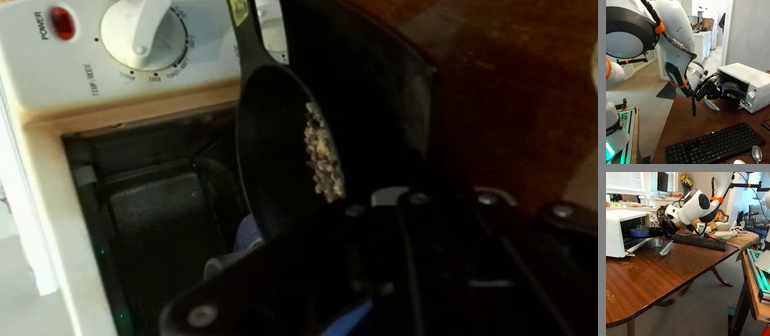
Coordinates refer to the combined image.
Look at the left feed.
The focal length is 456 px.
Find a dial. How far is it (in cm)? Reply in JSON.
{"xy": [143, 31], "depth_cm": 21.6}
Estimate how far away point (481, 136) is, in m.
0.254
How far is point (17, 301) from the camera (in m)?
1.964
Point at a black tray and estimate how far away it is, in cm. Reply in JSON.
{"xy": [369, 74], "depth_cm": 16.7}
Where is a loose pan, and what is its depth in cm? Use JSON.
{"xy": [275, 140], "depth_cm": 22.6}
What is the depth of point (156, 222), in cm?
43.5
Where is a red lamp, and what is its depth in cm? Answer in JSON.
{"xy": [62, 23], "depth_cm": 21.5}
